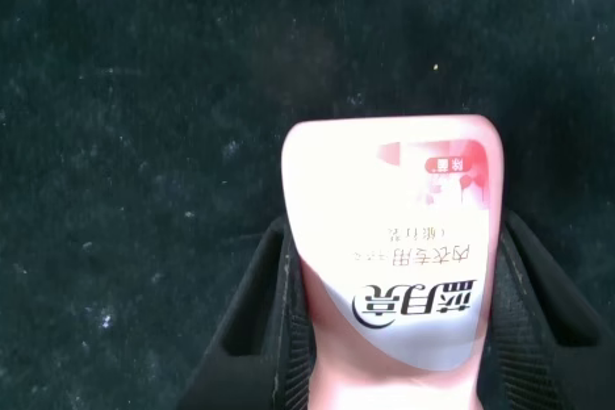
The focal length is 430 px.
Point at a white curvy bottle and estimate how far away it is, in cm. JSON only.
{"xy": [393, 179], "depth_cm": 9.0}
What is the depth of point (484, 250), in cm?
9.6
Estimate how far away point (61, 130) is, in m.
0.107
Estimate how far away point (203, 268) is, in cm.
11.7
